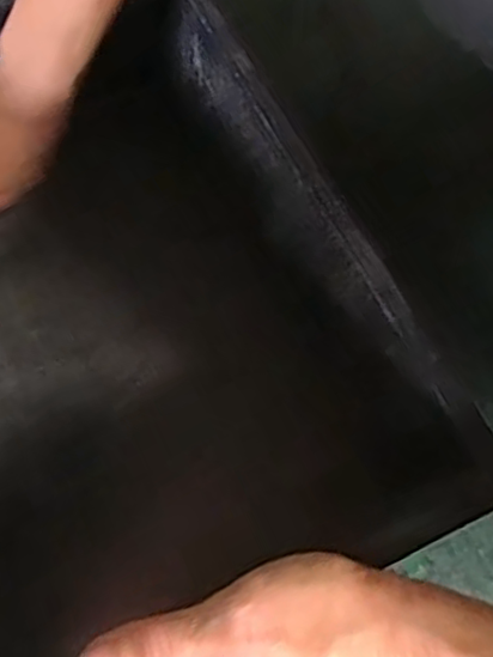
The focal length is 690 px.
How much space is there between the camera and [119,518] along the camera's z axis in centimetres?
38.2

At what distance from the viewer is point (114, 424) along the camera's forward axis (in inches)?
15.84

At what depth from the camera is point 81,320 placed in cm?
41.5

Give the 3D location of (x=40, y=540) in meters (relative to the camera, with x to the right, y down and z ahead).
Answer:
(-0.109, 0.108, 0.371)

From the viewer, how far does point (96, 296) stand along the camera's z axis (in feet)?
1.383

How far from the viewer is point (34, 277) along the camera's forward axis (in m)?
0.421

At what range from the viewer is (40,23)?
327 millimetres

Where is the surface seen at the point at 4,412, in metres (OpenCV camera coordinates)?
(-0.139, 0.047, 0.391)

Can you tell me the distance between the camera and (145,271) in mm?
429

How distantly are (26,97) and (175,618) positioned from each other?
0.257m

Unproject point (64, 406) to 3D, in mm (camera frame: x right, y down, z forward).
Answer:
(-106, 44, 400)

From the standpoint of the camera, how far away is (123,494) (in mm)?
388

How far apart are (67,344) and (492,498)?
232 mm

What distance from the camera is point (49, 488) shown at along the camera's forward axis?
0.384 m

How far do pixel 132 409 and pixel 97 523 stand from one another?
0.063 metres
